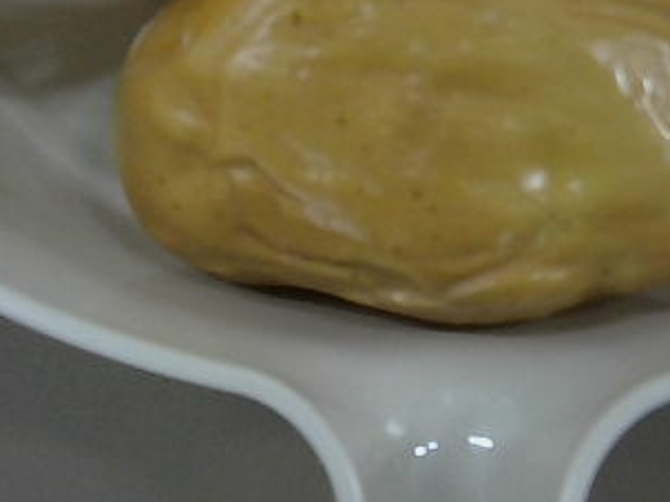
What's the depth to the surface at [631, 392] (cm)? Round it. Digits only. 13
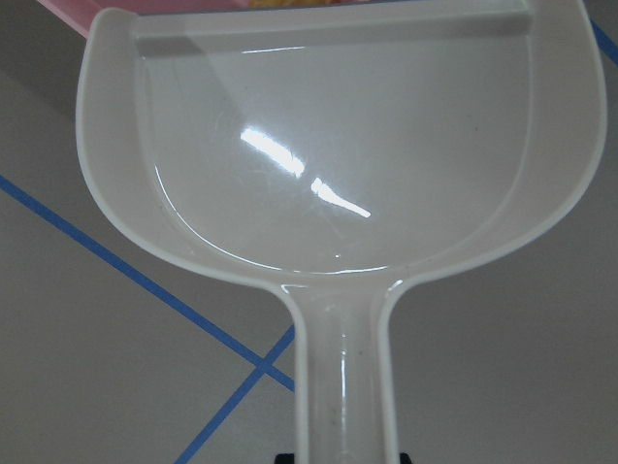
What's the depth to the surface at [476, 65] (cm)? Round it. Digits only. 22
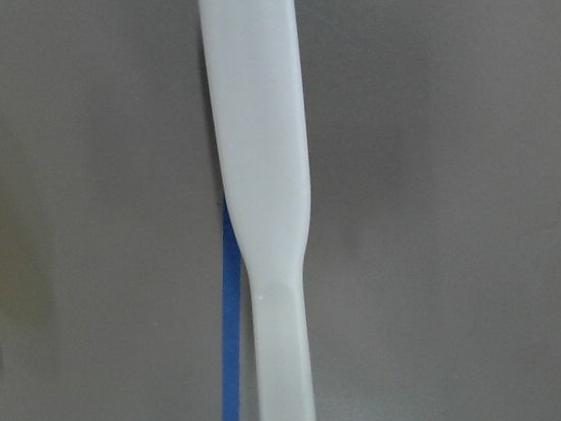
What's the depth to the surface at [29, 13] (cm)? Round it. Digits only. 25
